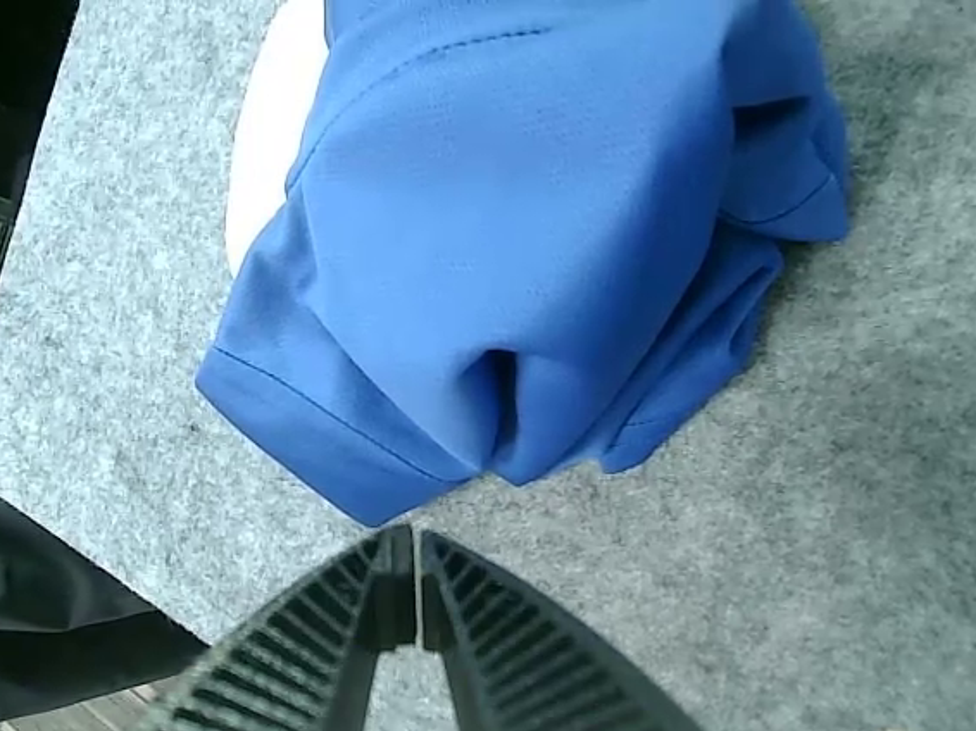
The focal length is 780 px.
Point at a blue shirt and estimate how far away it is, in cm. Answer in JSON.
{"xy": [547, 226], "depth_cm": 14.7}
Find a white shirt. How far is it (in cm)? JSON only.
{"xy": [273, 121], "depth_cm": 22.0}
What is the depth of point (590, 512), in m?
0.246
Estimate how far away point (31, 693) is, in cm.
72.4
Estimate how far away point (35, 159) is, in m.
0.392
